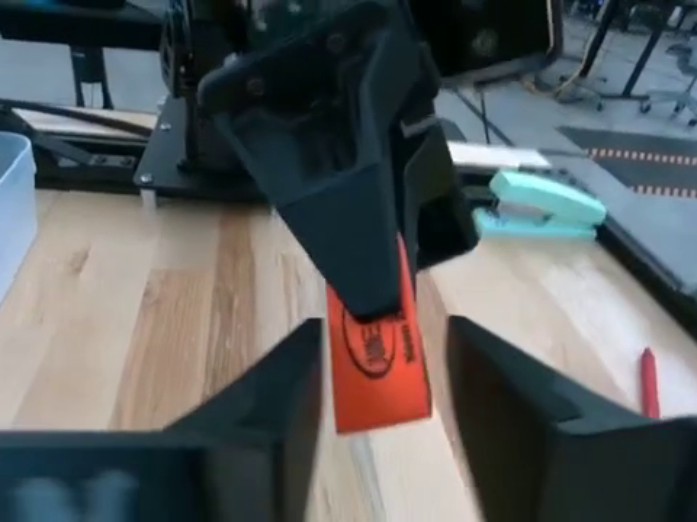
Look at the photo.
Find the distance between the surface at (667,376) and the surface at (328,60).
=> around 12.9 inches
The surface at (98,287) vs the surface at (328,60): how much deeper into the scene is the first?
=> around 7.0 inches
Estimate the extra distance from the camera to the surface at (664,116) compared with the surface at (667,376).
=> around 149.2 inches
What's the spatial distance between the surface at (664,116) and the surface at (80,418)?
=> around 196.7 inches
In three-dimensional space, how far apart are the surface at (565,231) and the surface at (693,254)?
=> around 89.9 inches
Is the surface at (693,254) out past 50 inches from the camera? (yes/no)
=> yes
Depth reading at the surface at (565,231)?
=> around 17.9 inches
